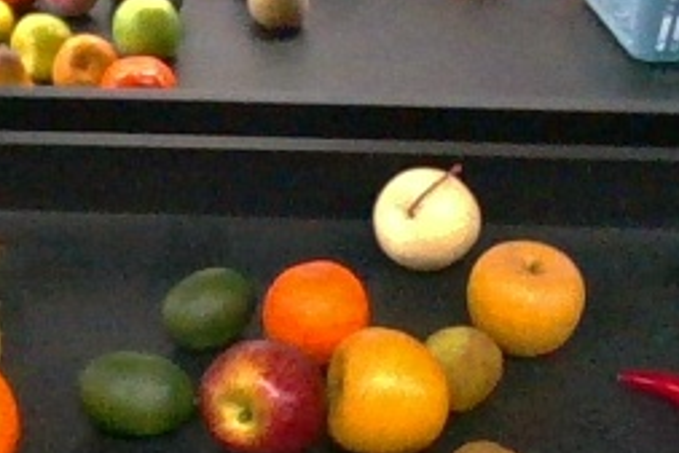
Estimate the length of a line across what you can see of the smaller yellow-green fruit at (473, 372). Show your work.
Real span ≈ 5.6 cm
Edge pixels: (454, 326), (485, 401)
Apparent span = √((485 - 454)² + (401 - 326)²) = 81 px
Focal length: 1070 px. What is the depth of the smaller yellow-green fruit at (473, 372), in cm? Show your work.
Distance from the camera = focal length · real span / apparent span = 1070 · 5.6 / 81 = 74.0 cm
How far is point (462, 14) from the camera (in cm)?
150.5
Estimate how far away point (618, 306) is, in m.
0.862
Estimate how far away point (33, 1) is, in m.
1.532
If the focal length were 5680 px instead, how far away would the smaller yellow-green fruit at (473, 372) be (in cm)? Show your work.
Distance from the camera = focal length · real span / apparent span = 5680 · 5.6 / 81 = 392.7 cm
